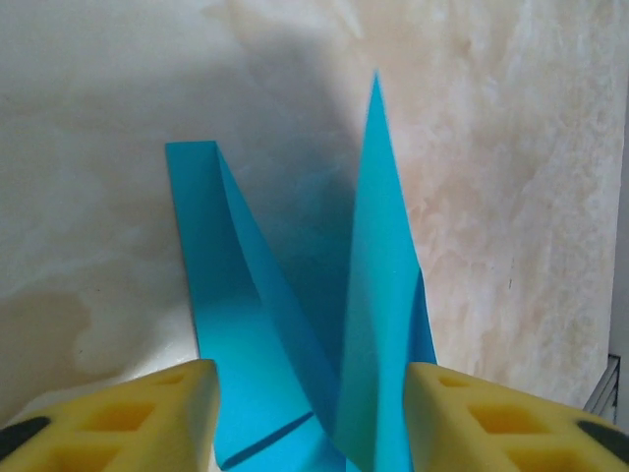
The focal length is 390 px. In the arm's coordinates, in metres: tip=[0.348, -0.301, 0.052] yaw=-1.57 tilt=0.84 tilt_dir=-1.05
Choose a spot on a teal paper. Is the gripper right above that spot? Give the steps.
Teal paper: at (295, 324)
Where the gripper would land: (236, 345)
Gap right in the image: about 0.023 m
Gap up in the image: about 0.002 m
Image right, in the arm's axes = (cos(yaw), sin(yaw)) = (cos(-1.57), sin(-1.57)) = (0.001, -1.000)
Image up, in the arm's axes = (-sin(yaw), cos(yaw)) = (1.000, 0.001)
Move = gap right * image right + gap up * image up = 0.023 * (0.001, -1.000) + 0.002 * (1.000, 0.001) = (0.002, -0.023) m
Target = tip + move = (0.348, -0.301) + (0.002, -0.023) = (0.350, -0.324) m
Length of the move = sqrt(0.002^2 + (-0.023)^2) = 0.023 m
Lined up (within 0.02 m)? 0.023 >= 0.02, so no
